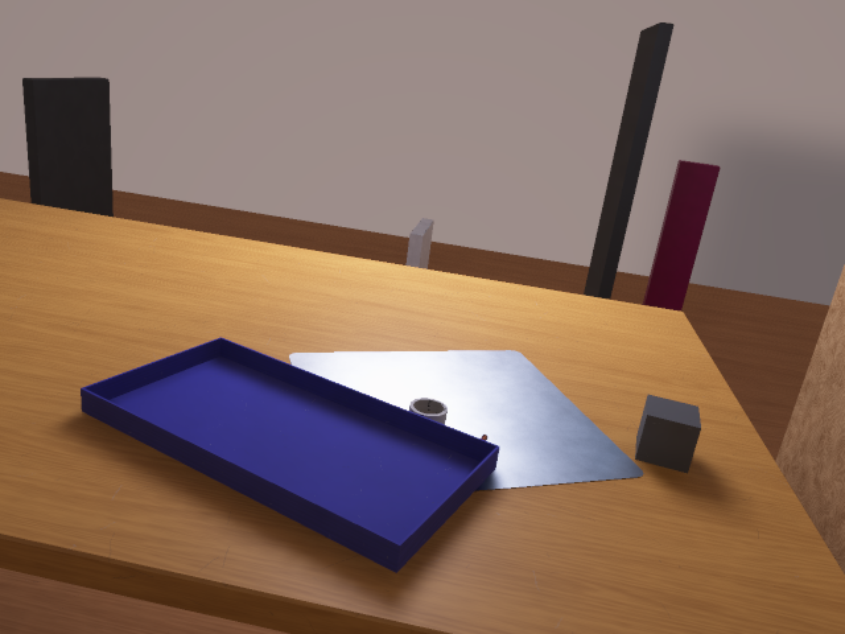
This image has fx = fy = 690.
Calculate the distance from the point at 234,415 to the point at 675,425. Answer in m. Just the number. 0.405
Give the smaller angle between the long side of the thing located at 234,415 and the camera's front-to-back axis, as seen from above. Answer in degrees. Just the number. 63
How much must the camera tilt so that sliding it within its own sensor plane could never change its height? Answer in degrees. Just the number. 70
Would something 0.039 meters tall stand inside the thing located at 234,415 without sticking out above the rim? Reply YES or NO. NO
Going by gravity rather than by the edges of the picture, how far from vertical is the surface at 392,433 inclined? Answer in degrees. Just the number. 88
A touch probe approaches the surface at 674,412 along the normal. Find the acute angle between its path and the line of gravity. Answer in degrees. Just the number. 0
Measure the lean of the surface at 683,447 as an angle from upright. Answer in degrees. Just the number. 0
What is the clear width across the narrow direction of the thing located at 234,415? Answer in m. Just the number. 0.162
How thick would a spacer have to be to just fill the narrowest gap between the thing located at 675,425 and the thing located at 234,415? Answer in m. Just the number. 0.146
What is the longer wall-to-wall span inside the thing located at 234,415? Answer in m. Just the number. 0.326
